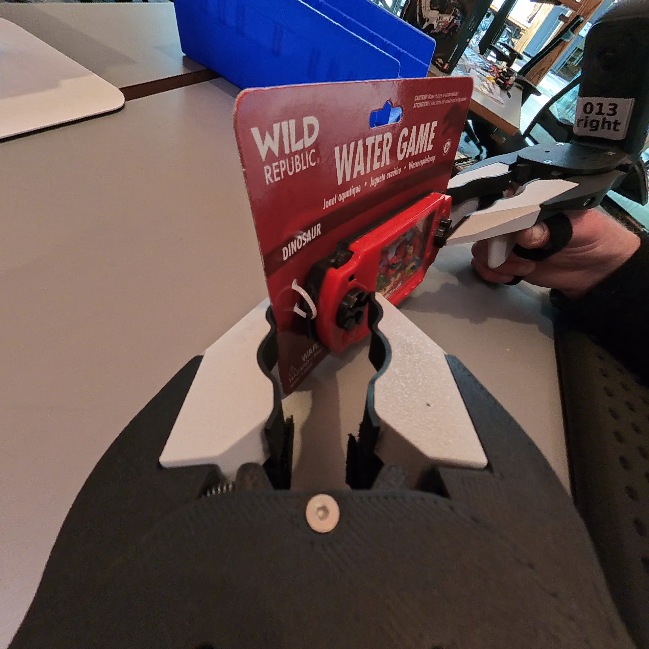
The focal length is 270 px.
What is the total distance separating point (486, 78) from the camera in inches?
56.44

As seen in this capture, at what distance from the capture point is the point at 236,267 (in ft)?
0.687

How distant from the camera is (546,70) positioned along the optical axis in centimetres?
251.2

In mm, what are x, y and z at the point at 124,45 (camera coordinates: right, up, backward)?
(-233, 326, -318)

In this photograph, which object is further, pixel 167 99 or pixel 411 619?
pixel 167 99

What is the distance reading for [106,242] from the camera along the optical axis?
185 millimetres

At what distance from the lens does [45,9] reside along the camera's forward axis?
0.991 ft

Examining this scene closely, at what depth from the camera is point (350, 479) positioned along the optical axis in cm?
15.9

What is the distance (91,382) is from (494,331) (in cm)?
31.8

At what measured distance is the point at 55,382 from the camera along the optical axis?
0.452 ft

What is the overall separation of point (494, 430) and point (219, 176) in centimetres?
28.7

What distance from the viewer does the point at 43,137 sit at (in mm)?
213

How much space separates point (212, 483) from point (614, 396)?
0.341m

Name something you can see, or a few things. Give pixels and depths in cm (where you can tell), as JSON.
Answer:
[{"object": "grey table", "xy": [105, 245], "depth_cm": 18.4}, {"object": "red backing card", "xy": [337, 147], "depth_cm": 10.9}, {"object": "red handheld water-game toy", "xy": [382, 267]}]

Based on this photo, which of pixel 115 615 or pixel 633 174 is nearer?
pixel 115 615

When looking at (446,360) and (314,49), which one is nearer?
(446,360)

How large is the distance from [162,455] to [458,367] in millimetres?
86

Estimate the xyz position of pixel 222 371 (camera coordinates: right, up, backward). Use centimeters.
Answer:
(-3.2, -1.5, -8.5)
